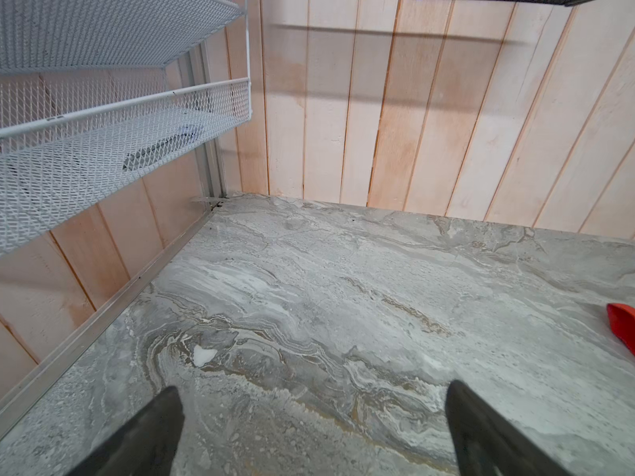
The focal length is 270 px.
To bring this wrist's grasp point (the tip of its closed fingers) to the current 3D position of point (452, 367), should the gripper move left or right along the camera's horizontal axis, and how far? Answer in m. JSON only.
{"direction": "right", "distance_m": 0.119}

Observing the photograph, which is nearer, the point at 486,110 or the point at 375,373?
the point at 375,373

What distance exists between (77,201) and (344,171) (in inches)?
14.87

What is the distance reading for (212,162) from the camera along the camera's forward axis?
0.480 m

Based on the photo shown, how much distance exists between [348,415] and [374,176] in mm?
357

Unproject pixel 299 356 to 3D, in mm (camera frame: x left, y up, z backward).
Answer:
(16, -98, -233)

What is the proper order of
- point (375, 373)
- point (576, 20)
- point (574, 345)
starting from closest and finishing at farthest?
point (375, 373) → point (574, 345) → point (576, 20)

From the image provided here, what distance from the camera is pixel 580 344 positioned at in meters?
0.258

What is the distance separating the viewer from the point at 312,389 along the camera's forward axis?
0.689 feet

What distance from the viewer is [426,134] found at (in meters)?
0.422

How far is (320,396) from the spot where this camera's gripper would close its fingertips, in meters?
0.130

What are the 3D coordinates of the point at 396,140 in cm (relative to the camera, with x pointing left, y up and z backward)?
(-12.7, 14.6, -43.4)

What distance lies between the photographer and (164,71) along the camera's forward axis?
1.159 ft

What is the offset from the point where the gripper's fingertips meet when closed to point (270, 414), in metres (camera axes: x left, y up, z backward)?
(0.032, -0.069, -0.102)

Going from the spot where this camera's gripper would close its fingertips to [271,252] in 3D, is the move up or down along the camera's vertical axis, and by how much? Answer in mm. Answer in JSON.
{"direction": "up", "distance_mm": 35}

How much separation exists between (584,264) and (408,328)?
287 mm

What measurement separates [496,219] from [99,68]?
0.577 m

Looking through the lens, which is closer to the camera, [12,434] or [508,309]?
[12,434]

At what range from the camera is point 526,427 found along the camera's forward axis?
0.196 metres

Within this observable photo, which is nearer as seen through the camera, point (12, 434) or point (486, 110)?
point (12, 434)

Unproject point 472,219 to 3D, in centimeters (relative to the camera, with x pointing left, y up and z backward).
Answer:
(-25.3, 2.8, -44.0)

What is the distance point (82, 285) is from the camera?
298 millimetres

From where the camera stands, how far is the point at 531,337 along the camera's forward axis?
0.261m

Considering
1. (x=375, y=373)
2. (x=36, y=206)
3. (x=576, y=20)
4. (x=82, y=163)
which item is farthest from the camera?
(x=576, y=20)

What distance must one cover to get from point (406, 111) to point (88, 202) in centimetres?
40.6

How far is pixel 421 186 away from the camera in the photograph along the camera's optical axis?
1.507ft

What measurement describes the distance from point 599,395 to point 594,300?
132 mm
